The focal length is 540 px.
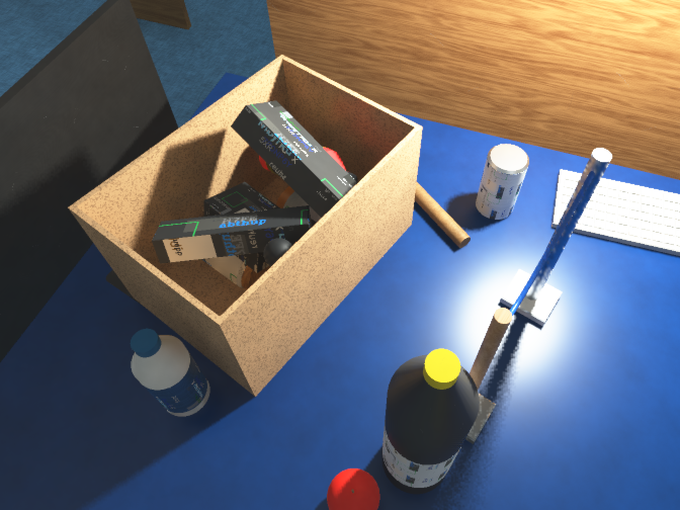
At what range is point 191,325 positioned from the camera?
0.688m

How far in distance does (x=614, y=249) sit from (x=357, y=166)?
0.451 metres

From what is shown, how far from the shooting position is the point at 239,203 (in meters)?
0.795

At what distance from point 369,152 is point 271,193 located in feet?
0.696

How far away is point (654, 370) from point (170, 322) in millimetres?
699

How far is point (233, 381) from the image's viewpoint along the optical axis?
0.773 meters

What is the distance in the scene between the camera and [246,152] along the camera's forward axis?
87.7 centimetres

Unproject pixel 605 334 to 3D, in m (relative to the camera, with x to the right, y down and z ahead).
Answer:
(0.399, 0.120, 0.785)

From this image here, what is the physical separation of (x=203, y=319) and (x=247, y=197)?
25.3cm

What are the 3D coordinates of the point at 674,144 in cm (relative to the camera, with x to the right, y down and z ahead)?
(74.6, -24.8, 115.5)

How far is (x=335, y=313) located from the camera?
2.712ft

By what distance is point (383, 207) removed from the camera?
0.772 metres

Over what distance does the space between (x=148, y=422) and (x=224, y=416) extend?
3.97 inches

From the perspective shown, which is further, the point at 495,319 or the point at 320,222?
the point at 320,222

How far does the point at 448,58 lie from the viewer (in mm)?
1200

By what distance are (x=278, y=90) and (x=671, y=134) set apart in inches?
34.29

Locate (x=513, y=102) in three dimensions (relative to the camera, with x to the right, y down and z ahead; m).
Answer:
(0.403, -0.355, 1.228)

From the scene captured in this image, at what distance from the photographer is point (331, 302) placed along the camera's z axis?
31.60 inches

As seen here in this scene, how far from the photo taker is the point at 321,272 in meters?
0.717
